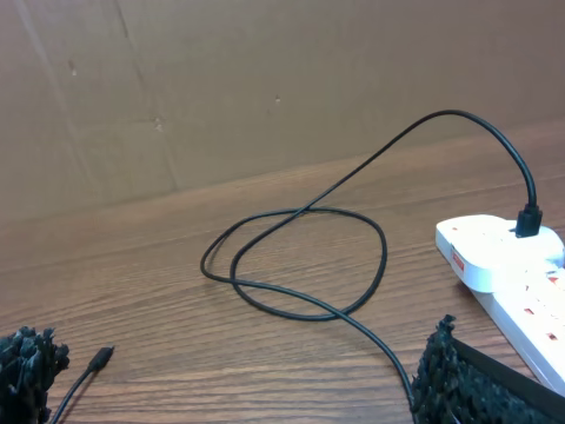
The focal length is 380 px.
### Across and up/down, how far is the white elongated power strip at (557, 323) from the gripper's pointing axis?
20.8 cm to the right, then 10.0 cm down

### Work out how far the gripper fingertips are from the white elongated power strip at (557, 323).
About 26.3 cm

